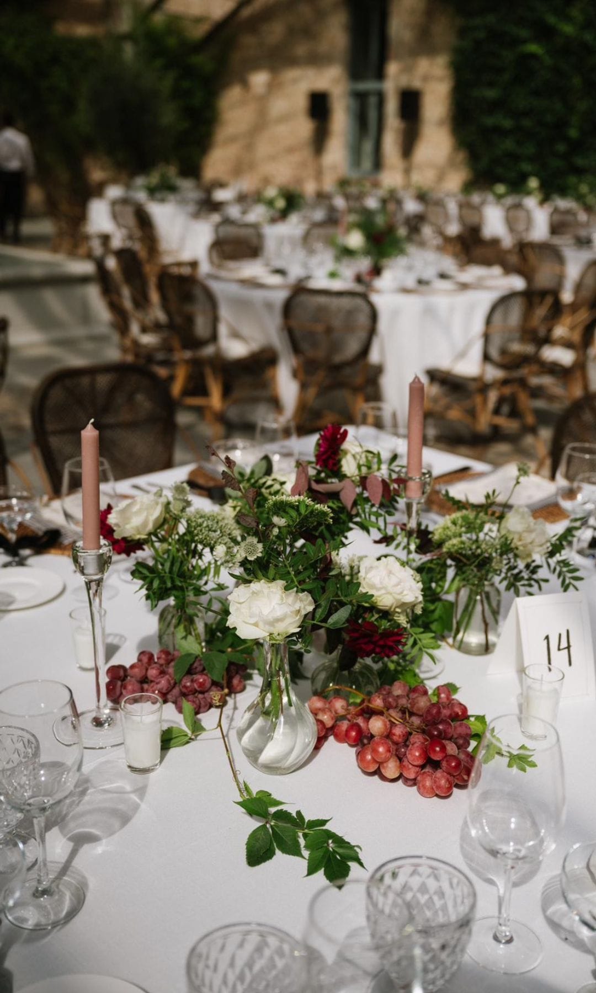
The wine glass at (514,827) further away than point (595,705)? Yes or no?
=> No.
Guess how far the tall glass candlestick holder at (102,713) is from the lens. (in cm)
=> 134 cm.
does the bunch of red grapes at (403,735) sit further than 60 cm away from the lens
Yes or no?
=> Yes.
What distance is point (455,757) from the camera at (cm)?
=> 124 cm.
